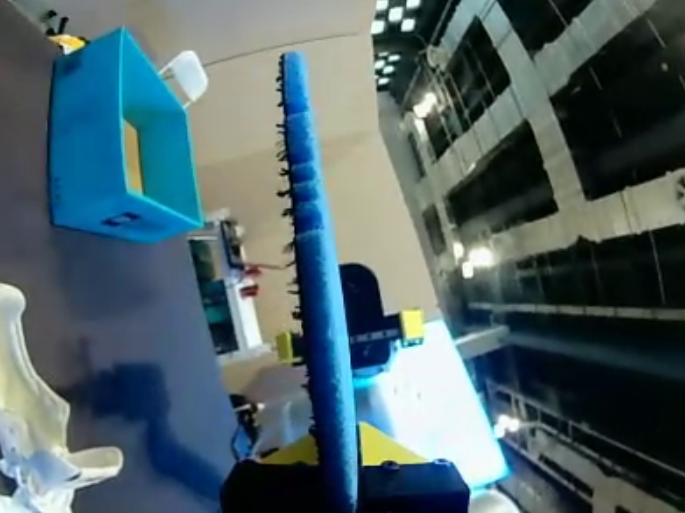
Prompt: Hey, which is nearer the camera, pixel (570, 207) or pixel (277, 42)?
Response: Pixel (277, 42)

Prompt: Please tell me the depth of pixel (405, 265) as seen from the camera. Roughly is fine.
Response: Approx. 2.6 m

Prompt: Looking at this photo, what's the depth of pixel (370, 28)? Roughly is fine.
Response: Approx. 2.3 m

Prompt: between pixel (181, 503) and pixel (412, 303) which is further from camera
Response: Pixel (412, 303)

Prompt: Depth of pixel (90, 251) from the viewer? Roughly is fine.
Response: Approx. 0.5 m

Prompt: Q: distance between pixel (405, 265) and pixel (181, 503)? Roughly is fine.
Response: Approx. 2.2 m

